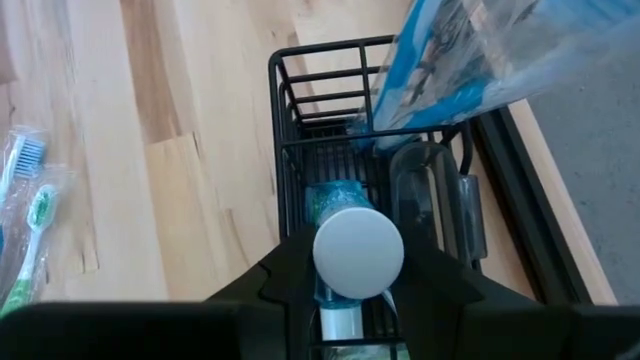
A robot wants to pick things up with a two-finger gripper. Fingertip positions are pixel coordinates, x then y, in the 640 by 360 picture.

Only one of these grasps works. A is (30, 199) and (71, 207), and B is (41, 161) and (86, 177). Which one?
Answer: A

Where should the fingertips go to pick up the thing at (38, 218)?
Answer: [[25, 208], [68, 218]]

